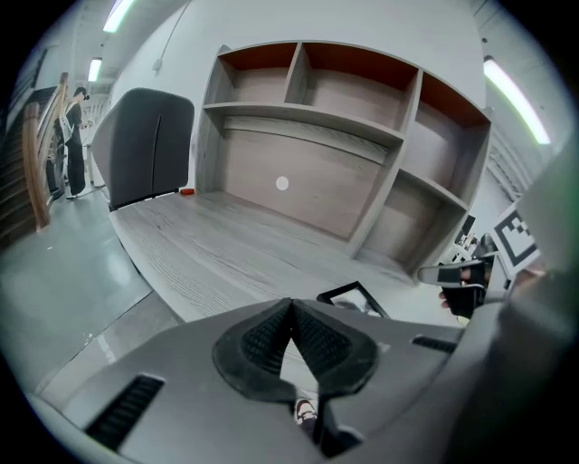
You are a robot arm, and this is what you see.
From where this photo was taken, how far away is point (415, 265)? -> 36.7 cm
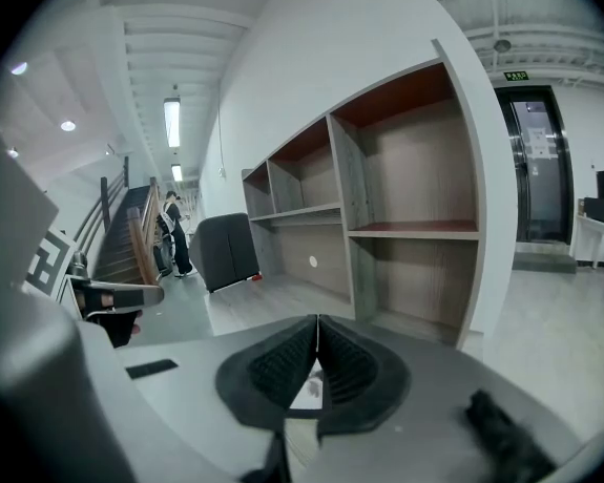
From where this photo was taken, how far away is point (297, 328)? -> 9.3 cm
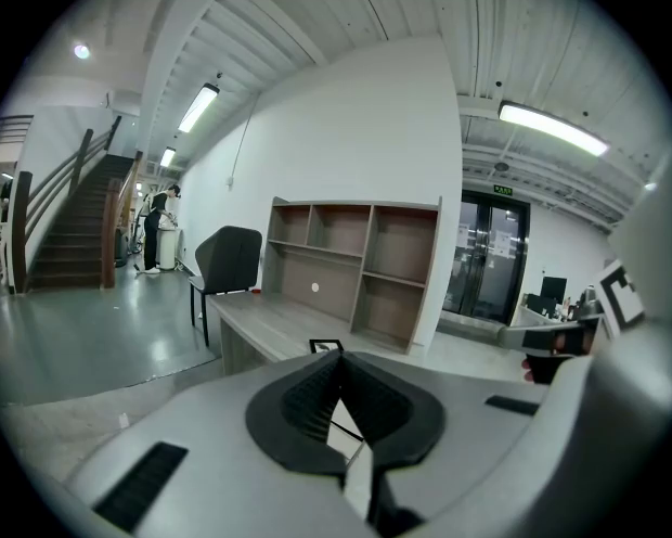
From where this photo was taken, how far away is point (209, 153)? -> 202.5 cm
